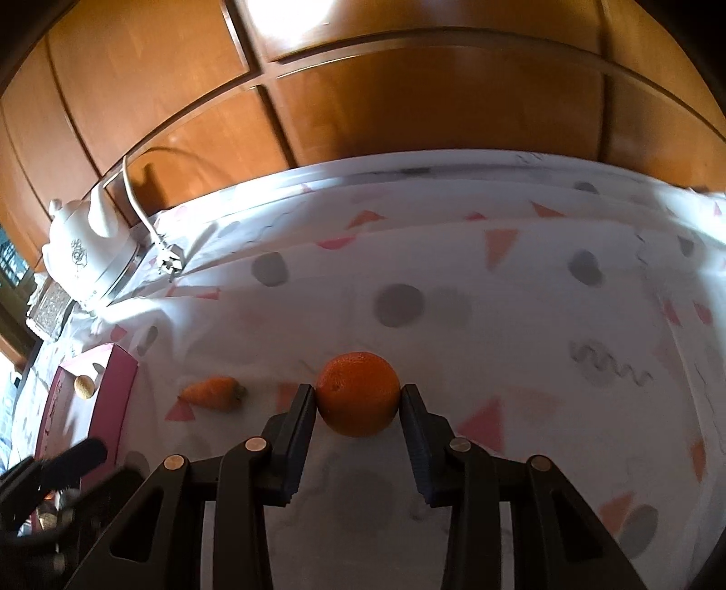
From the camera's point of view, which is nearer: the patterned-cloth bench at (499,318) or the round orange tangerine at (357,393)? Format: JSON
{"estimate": "round orange tangerine"}

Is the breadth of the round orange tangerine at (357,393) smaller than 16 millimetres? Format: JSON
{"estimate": false}

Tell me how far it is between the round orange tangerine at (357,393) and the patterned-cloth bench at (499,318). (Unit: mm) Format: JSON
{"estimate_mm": 95}

